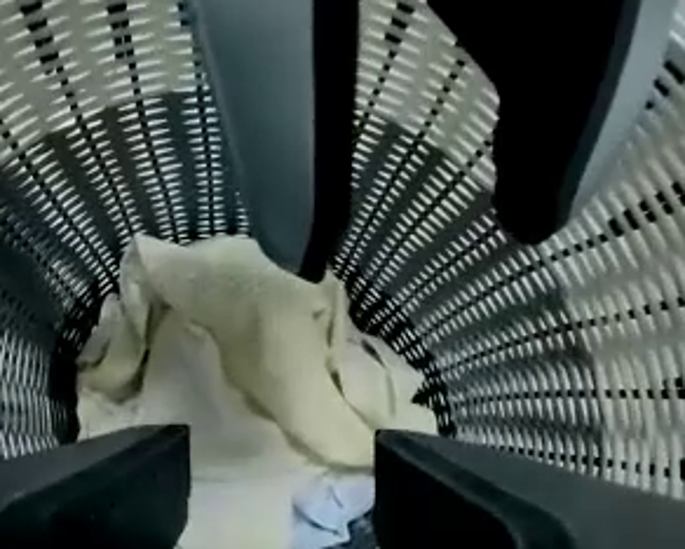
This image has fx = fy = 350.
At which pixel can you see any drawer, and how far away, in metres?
The camera can't see the drawer from here.
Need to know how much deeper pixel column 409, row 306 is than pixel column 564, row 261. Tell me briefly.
It's 0.120 meters farther away.
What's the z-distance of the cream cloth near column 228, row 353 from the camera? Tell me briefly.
Estimated at 0.271 meters.
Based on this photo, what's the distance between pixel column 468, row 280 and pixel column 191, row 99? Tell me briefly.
Straight line: 0.238 meters.
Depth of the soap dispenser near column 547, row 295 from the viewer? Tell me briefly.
I can't answer that: there isn't a soap dispenser in the photo.
